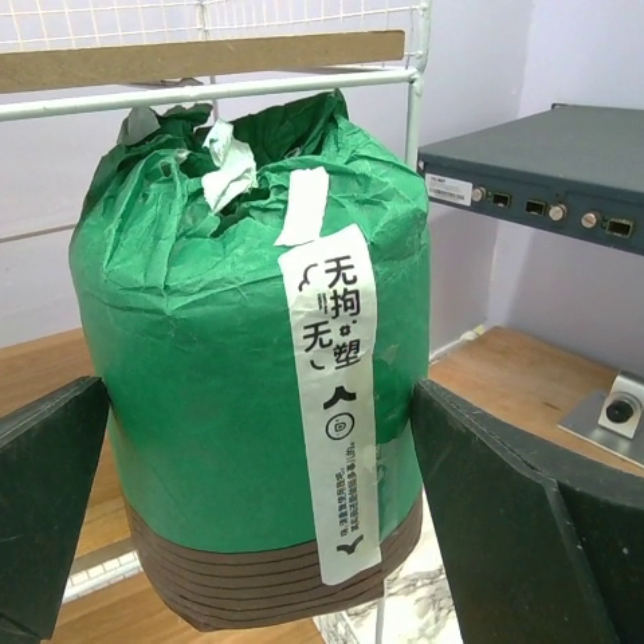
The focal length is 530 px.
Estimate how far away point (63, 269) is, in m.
0.424
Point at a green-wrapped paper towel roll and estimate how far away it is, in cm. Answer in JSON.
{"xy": [176, 278], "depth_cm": 11.0}
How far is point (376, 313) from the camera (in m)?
0.116
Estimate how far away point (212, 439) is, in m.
0.121
